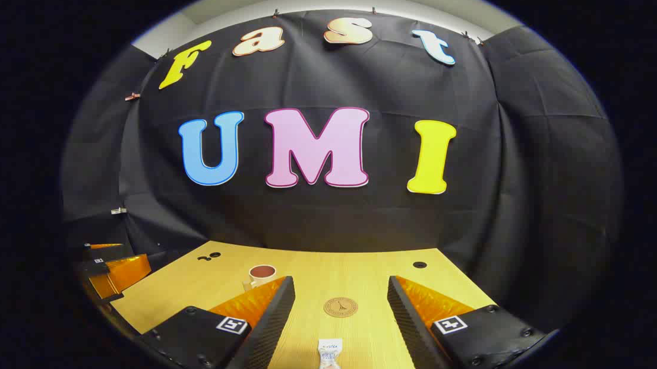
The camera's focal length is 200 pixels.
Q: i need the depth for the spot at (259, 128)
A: 62.3 centimetres
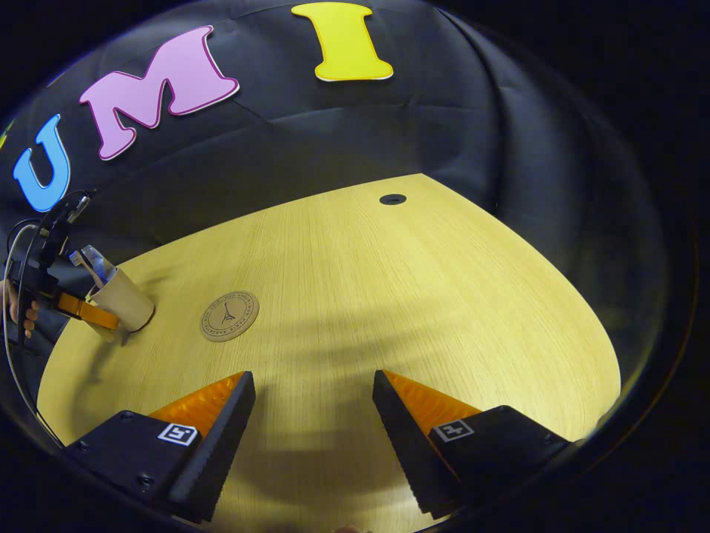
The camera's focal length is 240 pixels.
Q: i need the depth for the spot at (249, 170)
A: 44.6 centimetres
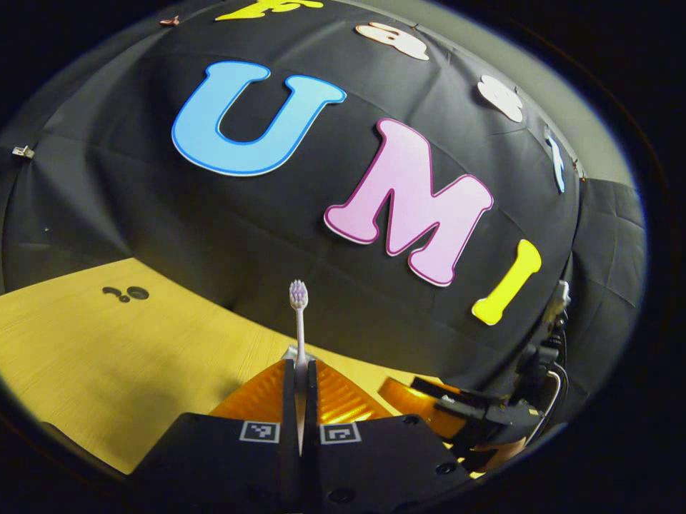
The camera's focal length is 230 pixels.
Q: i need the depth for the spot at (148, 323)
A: 28.9 centimetres
